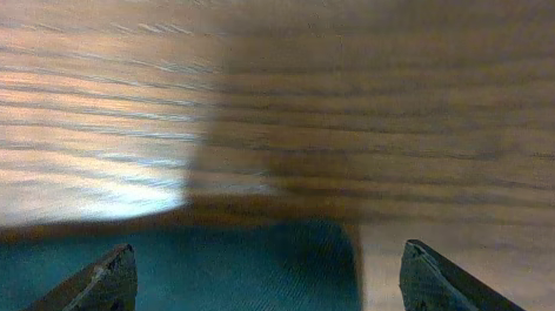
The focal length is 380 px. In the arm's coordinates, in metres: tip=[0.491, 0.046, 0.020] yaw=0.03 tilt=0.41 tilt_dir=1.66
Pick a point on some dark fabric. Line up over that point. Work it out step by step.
Dark fabric: at (243, 288)
Spot straight below the gripper: (267, 244)
Error right in the image ≈ -0.007 m
Error up in the image ≈ -0.015 m
Image right, in the arm's axes = (cos(yaw), sin(yaw)) = (cos(0.03), sin(0.03)) = (1.000, 0.030)
Image up, in the arm's axes = (-sin(yaw), cos(yaw)) = (-0.030, 1.000)
Move = error right × image right + error up × image up = -0.007 × (1.000, 0.030) + (-0.015) × (-0.030, 1.000) = (-0.007, -0.015) m
Target = tip + move = (0.491, 0.046) + (-0.007, -0.015) = (0.484, 0.031) m
Distance to move = √((-0.007)² + (-0.015)²) = 0.017 m
Lined up already (within 0.02 m)? 0.017 < 0.02, so yes
